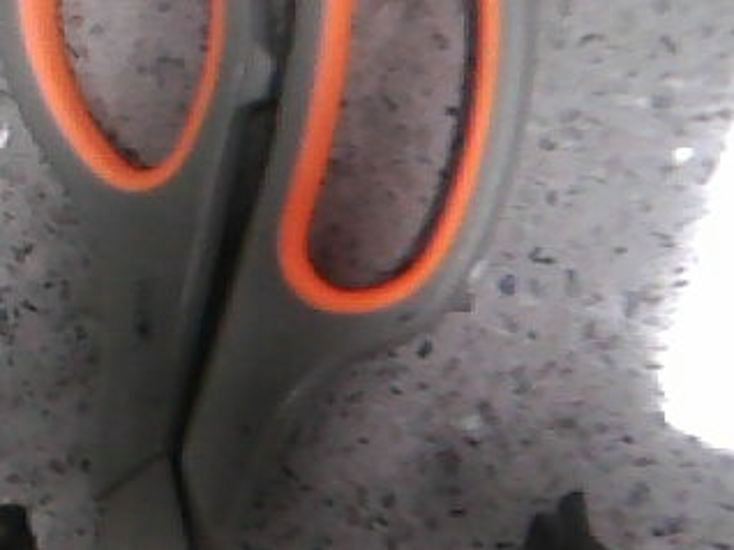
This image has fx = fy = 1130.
> From where this photo was taken, how far away is pixel (315, 361) (centimetres)? Roughly is fine.
16
> what is distance between pixel (700, 257) and pixel (315, 361)
Give it in centimetres. Roughly is fine.
6
> please estimate depth for pixel (15, 352)
Give it in centimetres. Roughly is fine.
17
